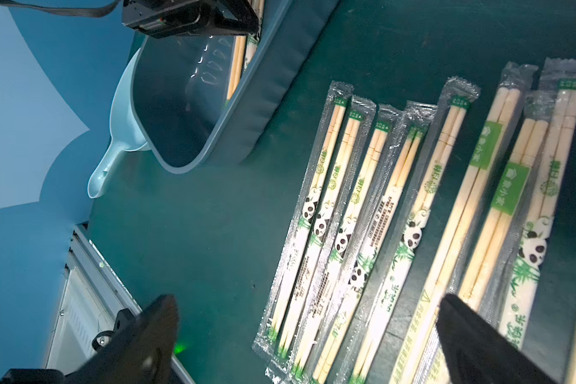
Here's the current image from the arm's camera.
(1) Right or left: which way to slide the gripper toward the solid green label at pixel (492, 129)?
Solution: right
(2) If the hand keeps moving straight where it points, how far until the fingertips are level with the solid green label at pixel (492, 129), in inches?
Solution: 4.0 in
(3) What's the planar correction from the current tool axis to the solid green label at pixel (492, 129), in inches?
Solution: 4.6 in right, then 0.9 in up
